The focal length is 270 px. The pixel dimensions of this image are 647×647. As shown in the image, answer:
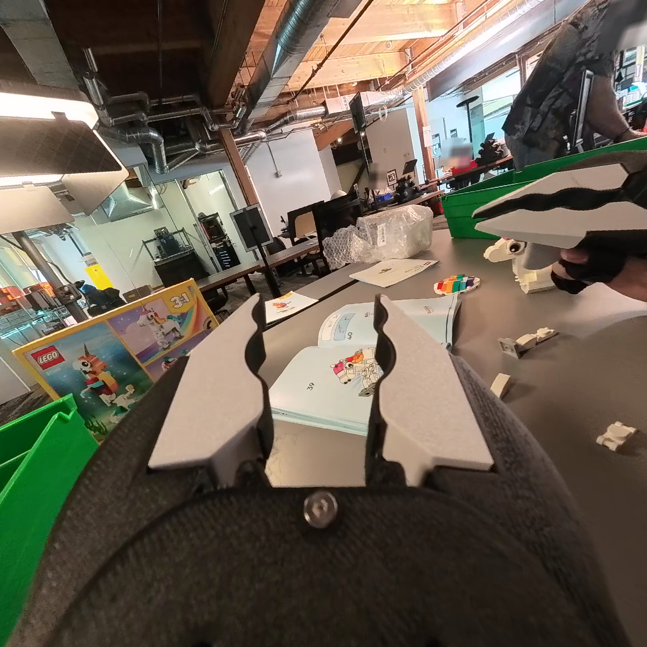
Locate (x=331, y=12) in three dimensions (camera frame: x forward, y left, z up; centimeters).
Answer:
(262.3, -7.3, 300.4)

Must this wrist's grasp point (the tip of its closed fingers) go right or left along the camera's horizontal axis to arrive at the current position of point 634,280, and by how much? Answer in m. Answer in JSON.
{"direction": "right", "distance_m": 0.245}

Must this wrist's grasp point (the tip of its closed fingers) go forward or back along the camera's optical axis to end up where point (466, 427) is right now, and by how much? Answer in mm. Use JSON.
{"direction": "back", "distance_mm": 83}

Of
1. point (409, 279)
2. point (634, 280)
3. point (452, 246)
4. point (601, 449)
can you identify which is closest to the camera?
point (601, 449)

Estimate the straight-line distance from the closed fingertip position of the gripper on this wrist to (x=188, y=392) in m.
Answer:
0.091

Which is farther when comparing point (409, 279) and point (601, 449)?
point (409, 279)

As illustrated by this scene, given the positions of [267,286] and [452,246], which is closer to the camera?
[452,246]

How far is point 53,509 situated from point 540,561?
214 mm

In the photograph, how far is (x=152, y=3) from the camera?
290.9 centimetres

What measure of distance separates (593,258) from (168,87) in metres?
5.514

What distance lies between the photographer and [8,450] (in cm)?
20.4

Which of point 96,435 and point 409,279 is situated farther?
point 409,279

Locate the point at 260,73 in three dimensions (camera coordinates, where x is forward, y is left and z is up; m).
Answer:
(3.599, 0.838, 3.309)

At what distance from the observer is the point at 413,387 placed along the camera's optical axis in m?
0.080

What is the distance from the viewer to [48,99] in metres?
0.356

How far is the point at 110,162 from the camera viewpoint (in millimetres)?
403

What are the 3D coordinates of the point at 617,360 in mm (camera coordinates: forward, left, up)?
(204, -221, -28)

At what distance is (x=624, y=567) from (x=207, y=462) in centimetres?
17.3

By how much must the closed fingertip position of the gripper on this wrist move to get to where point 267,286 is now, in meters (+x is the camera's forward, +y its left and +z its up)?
(4.579, 0.978, 0.628)

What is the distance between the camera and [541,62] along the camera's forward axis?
5.027 ft

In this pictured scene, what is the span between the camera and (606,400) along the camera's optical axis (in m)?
0.179

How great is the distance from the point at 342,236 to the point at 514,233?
57.0cm

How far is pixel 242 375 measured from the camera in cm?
8.4

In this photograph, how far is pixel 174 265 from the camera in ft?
9.802

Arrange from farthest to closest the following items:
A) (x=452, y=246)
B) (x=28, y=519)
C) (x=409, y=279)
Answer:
(x=452, y=246) > (x=409, y=279) > (x=28, y=519)

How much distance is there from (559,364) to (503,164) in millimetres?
5082

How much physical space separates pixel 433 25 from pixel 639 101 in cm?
342.7
